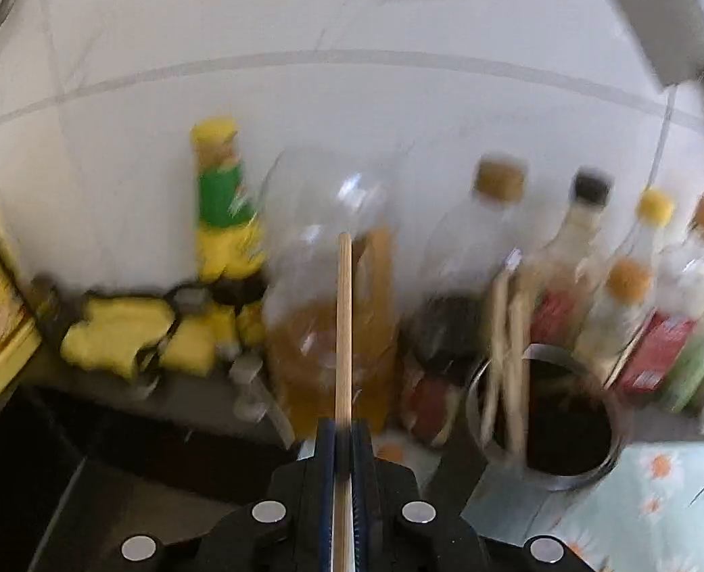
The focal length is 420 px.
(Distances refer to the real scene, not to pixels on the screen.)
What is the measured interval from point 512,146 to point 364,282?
0.578 ft

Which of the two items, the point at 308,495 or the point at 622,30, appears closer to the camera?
the point at 308,495

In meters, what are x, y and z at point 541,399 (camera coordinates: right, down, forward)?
(0.133, 0.077, 0.263)

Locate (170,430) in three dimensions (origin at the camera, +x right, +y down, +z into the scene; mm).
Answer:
(-199, 154, 404)

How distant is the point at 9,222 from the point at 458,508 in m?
0.661

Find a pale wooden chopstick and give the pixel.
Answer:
(341, 497)

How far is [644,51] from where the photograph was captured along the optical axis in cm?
23.9

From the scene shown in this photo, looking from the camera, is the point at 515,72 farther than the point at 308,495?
Yes

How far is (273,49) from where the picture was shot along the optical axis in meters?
0.302

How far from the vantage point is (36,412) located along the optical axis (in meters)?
0.437

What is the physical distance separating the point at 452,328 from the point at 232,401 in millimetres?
241

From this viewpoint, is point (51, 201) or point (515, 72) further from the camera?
point (51, 201)

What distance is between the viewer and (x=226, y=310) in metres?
0.376

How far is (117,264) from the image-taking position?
18.54 inches

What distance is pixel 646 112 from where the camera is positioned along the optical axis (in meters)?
0.270

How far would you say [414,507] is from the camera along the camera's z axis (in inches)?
2.87

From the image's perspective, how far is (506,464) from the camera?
0.187 m

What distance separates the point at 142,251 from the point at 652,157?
1.799 ft
